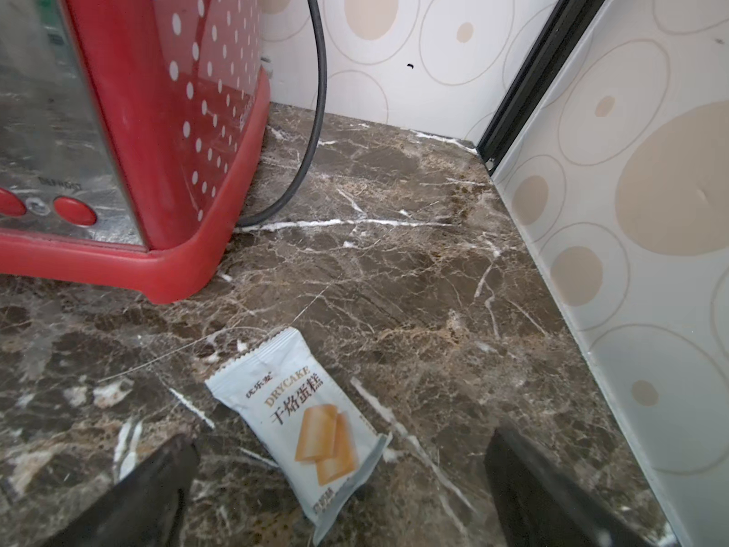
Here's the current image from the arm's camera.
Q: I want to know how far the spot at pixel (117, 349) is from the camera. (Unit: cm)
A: The distance between the lens and the spot at pixel (117, 349) is 15.7 cm.
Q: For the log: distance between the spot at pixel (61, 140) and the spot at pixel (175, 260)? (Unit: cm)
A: The distance from the spot at pixel (61, 140) to the spot at pixel (175, 260) is 6.5 cm.
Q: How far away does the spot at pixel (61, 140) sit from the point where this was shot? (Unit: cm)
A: Looking through the camera, the spot at pixel (61, 140) is about 10.5 cm away.
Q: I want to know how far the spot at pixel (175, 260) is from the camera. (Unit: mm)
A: Looking through the camera, the spot at pixel (175, 260) is about 156 mm away.
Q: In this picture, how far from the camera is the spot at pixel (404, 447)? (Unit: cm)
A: The spot at pixel (404, 447) has a depth from the camera of 16.9 cm.
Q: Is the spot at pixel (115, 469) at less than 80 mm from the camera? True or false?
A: false
